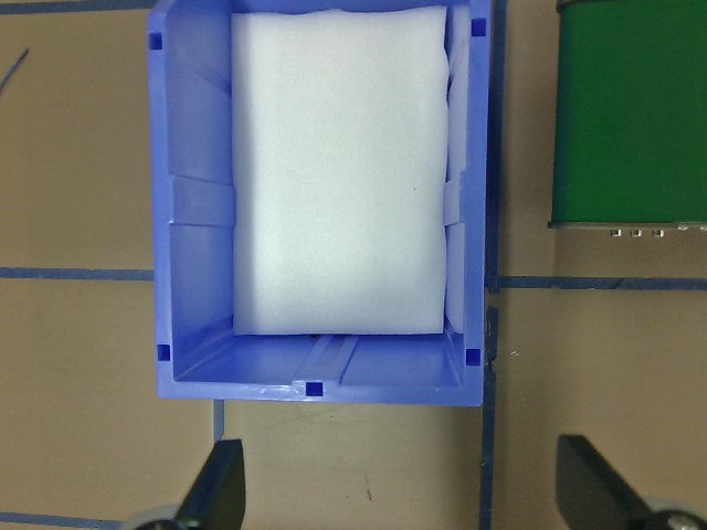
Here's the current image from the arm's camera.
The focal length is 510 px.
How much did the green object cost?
I can't tell its price from the photo.
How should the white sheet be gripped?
Pinch it gently by an edge, since it looks soft and could tear or dent.
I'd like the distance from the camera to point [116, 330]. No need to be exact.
The depth is 0.47m.
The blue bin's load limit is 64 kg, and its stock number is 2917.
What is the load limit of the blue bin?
64 kg
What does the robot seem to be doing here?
It seems to be working over an open bin, perhaps about to pick something up or put something in, though the exact task isn't clear.
